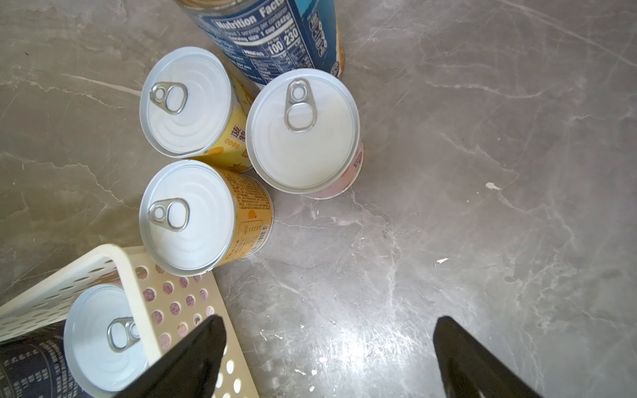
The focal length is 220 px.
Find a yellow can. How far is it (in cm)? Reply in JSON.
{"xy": [195, 102], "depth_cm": 16.1}
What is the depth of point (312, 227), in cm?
20.4
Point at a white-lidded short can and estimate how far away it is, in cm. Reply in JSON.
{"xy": [304, 144], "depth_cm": 14.6}
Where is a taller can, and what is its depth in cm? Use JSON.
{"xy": [275, 36], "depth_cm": 12.1}
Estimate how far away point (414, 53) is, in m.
0.196
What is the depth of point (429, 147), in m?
0.190
